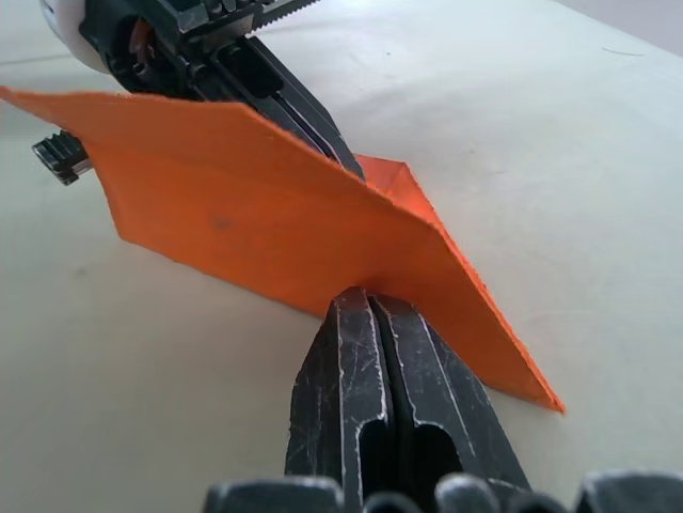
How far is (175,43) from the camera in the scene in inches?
4.55

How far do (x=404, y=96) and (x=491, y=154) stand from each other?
67mm

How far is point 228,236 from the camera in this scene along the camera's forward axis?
11.3cm

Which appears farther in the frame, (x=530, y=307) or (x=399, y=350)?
(x=530, y=307)

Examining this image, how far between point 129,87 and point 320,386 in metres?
0.118

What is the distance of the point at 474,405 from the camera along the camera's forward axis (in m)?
0.062

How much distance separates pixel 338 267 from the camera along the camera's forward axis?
9.8cm

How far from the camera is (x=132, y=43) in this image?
12.8 centimetres

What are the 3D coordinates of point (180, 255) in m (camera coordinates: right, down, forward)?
(-0.051, 0.001, 0.131)

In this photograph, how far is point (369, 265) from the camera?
0.091 metres

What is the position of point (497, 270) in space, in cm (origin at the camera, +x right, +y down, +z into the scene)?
(5.2, 0.6, 14.0)

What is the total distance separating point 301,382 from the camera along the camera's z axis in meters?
0.068

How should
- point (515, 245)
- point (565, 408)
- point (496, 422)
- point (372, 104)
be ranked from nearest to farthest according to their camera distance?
1. point (496, 422)
2. point (565, 408)
3. point (515, 245)
4. point (372, 104)

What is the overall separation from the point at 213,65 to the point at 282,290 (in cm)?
7.0

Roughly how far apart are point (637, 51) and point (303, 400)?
0.316m

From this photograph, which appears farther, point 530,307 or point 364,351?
point 530,307

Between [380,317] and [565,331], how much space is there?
0.246 ft

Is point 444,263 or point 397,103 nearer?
point 444,263

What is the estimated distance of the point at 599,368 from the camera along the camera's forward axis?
11.3cm

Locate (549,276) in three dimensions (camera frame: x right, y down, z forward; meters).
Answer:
(0.069, 0.008, 0.138)

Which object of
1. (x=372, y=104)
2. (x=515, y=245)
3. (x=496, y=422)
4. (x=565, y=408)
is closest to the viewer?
(x=496, y=422)

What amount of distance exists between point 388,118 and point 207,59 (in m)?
0.110

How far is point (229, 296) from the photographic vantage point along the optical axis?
12.9 cm
